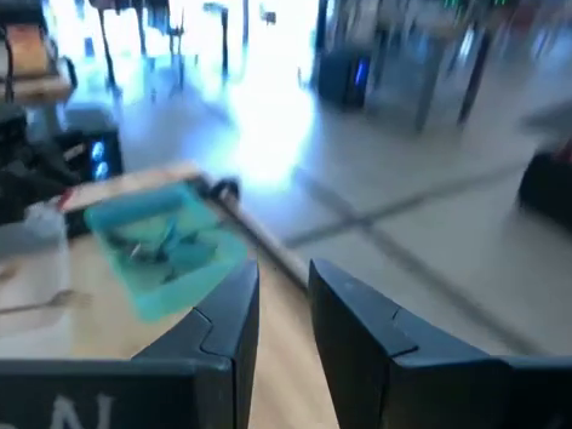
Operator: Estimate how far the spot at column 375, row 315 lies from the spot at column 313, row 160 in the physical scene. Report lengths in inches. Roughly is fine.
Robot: approximately 113 inches
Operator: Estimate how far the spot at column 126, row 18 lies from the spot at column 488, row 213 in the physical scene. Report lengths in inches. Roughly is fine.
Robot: approximately 151 inches
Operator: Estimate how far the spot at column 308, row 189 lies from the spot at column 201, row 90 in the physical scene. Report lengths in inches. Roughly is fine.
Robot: approximately 87 inches
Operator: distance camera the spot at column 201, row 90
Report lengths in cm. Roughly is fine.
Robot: approximately 413 centimetres
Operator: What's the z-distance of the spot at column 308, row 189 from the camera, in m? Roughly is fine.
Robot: approximately 2.56 metres
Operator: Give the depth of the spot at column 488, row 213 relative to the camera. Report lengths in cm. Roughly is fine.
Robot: approximately 240 centimetres
